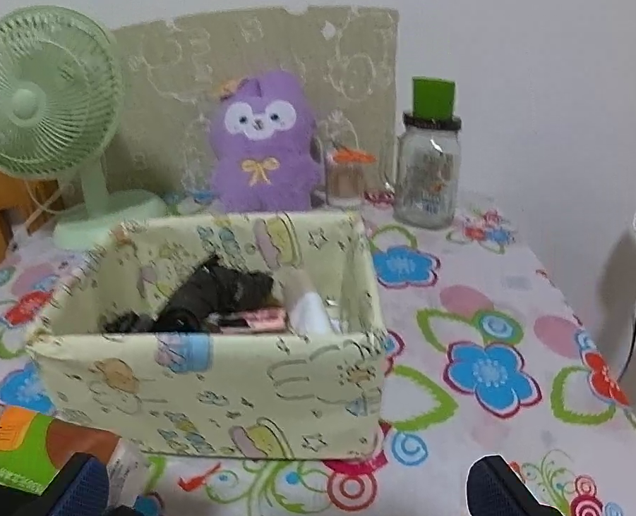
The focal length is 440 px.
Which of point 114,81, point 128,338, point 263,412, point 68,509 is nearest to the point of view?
point 68,509

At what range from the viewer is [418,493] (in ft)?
0.735

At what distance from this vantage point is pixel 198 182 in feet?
2.219

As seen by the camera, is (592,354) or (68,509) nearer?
(68,509)

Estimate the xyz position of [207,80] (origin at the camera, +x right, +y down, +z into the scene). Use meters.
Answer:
(-0.158, -0.273, 0.601)

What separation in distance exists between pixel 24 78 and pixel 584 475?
616 mm

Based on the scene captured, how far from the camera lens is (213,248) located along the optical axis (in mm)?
335

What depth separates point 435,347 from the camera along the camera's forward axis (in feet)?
1.124

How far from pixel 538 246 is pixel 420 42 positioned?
40.0cm

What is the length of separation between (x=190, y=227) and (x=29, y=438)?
23.7 cm

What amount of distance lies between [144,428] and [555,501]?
0.258 meters

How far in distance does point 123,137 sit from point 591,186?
2.580ft

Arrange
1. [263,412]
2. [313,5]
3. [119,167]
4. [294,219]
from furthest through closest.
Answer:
[119,167] > [313,5] > [294,219] > [263,412]

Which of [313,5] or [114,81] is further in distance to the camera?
[313,5]

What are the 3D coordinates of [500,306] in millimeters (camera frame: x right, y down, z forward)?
(178, 42, 397)

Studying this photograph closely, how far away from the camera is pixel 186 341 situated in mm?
195

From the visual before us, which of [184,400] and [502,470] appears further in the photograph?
[184,400]

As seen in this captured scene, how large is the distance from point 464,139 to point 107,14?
578 millimetres

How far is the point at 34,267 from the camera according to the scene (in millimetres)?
481

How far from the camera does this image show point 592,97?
1.900 ft

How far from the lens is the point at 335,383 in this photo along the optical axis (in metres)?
0.207

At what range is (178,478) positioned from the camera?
9.00 inches

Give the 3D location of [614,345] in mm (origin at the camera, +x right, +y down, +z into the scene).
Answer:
(676, 162, 805)
